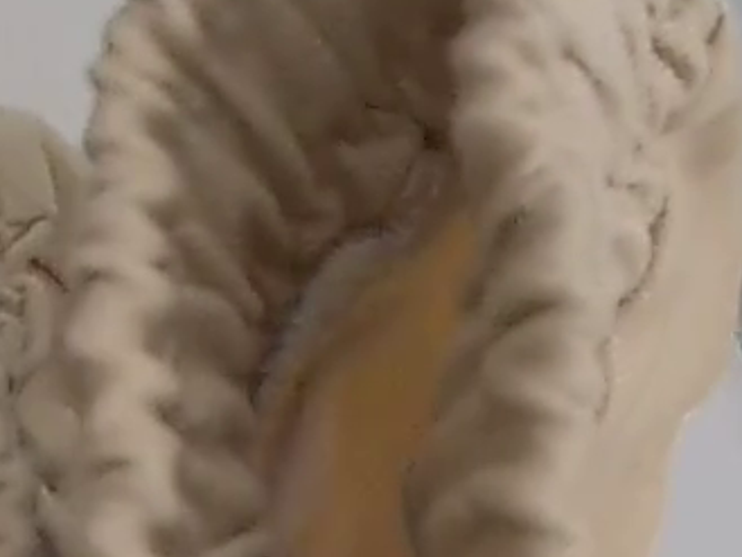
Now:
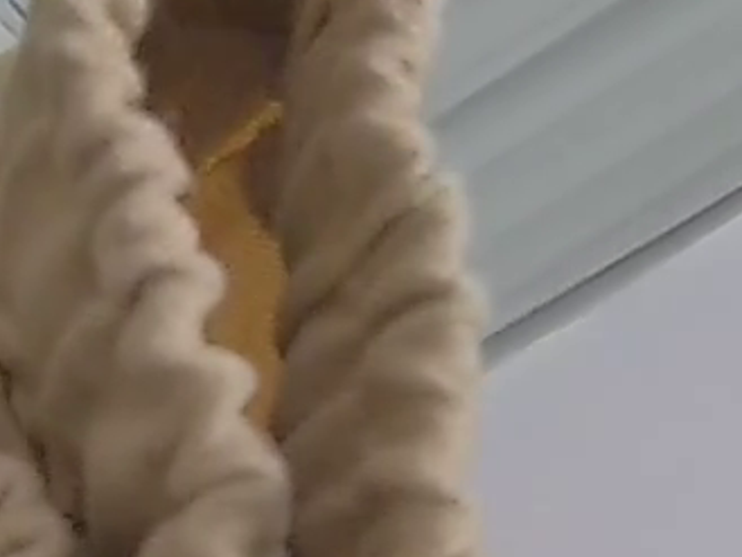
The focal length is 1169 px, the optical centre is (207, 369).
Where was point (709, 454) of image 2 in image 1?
out of view
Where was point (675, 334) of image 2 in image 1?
out of view
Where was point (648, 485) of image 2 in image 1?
out of view
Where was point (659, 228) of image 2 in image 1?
out of view
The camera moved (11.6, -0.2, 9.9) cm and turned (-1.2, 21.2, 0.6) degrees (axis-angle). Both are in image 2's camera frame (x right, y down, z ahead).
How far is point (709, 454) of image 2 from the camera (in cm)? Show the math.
Same point in image 1: out of view, so can't triangulate
Estimated depth ≈ 204.4 cm
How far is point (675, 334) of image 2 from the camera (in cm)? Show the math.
Same point in image 1: out of view, so can't triangulate
Estimated depth ≈ 211.6 cm
